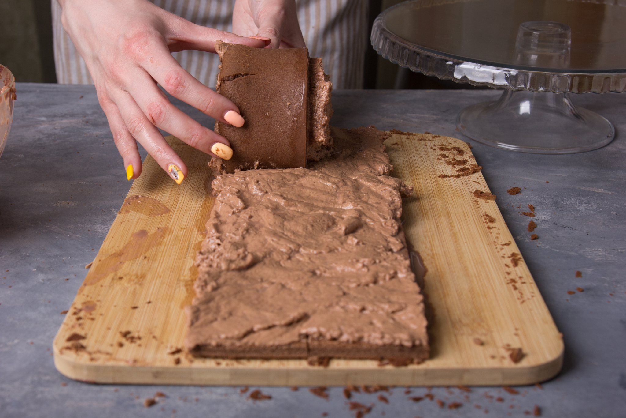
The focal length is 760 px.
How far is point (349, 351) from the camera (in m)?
0.399
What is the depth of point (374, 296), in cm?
42.1
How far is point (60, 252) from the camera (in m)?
0.490
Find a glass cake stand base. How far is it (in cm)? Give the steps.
Location: (535, 124)
Edges: (456, 116), (614, 130)
Size in pixels = √((614 - 456)² + (130 - 116)²) = 159 px
True size ≈ 13.8 cm
Depth = focal length · true size / size in pixels = 760 · 13.8 / 159 = 66.0 cm
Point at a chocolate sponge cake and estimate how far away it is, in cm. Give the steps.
Location: (309, 263)
Edges: (185, 338), (410, 190)
Size in pixels = √((410 - 185)² + (338 - 190)²) = 269 px
True size ≈ 15.8 cm
Depth = focal length · true size / size in pixels = 760 · 15.8 / 269 = 44.6 cm
